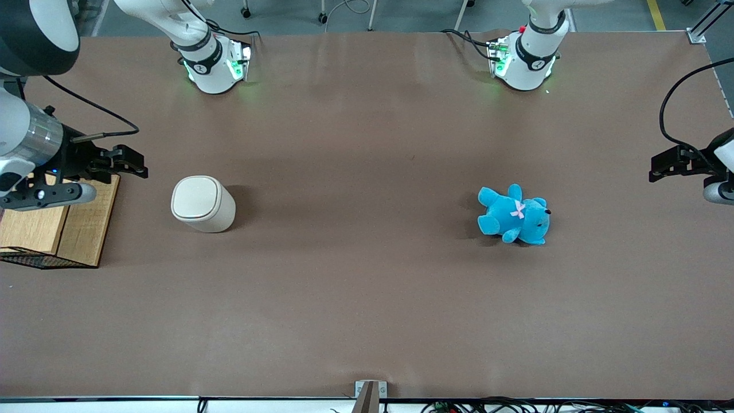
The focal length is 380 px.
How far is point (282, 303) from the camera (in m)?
1.046
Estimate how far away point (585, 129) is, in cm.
121.8
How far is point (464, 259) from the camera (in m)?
1.073
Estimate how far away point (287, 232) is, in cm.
111.8
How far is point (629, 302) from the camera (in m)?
1.028
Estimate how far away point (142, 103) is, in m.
1.285
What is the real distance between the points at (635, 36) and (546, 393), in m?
1.260
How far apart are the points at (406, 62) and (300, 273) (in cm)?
80.0
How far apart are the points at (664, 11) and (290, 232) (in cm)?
289.8
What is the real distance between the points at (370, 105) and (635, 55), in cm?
94.6
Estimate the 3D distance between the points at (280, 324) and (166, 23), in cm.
87.2
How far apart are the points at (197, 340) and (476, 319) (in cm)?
75.1
